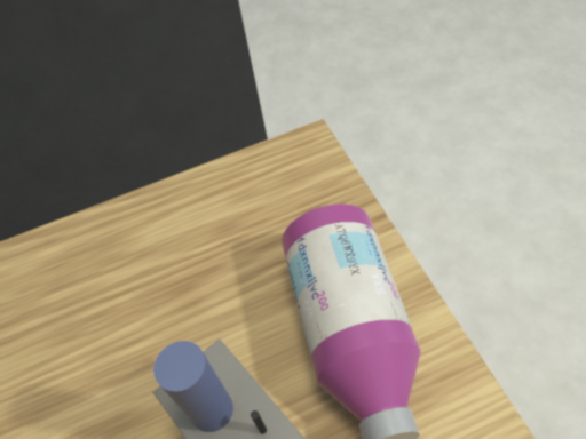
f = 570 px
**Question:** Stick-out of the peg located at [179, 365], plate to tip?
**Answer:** around 6 centimetres

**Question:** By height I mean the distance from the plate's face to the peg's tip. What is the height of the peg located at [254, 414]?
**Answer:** around 3 centimetres

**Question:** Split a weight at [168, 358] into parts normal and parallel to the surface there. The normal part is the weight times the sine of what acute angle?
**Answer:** around 90 degrees

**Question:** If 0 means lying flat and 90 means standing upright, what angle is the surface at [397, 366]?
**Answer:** around 45 degrees

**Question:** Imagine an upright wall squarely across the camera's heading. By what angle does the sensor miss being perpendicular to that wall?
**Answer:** around 36 degrees

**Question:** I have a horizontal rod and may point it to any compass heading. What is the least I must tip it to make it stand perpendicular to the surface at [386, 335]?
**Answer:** around 69 degrees

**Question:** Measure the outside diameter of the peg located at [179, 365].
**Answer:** around 2 centimetres

